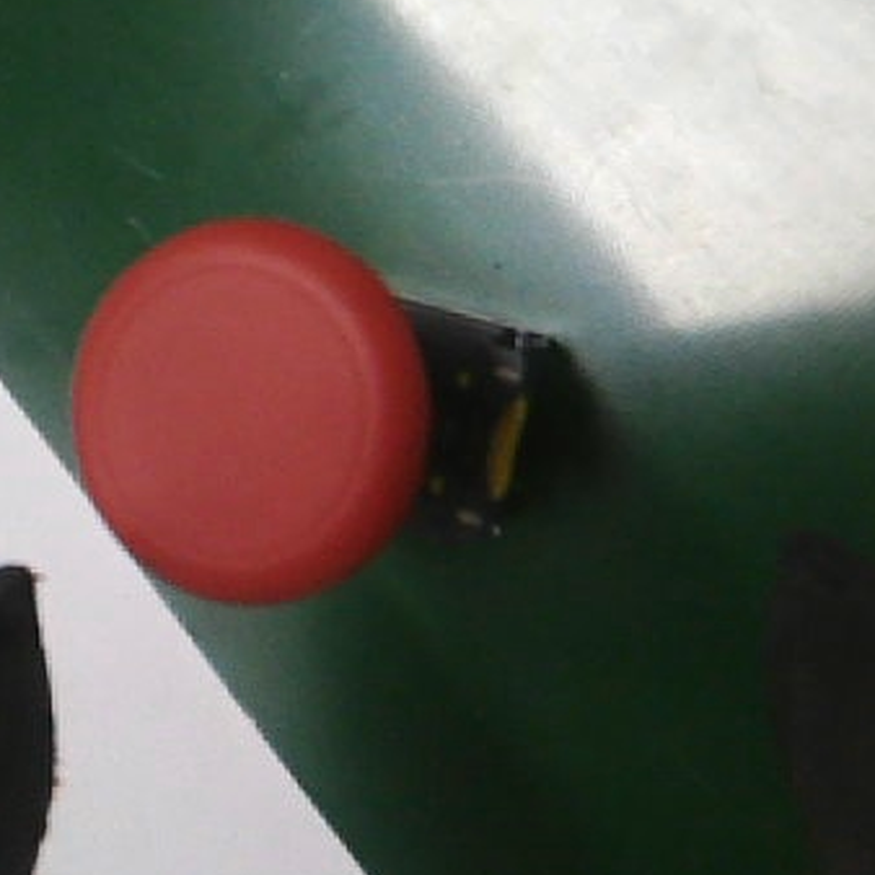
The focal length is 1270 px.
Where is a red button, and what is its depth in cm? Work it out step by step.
Pixel: (252, 376)
Opposite edges: (251, 221), (251, 601)
Size in pixels = 601 - 221 = 380 px
True size ≈ 3.5 cm
Depth = focal length * true size / size in pixels = 1270 * 3.5 / 380 = 11.7 cm
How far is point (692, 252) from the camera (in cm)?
18.8
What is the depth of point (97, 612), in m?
0.290
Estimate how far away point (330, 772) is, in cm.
19.8
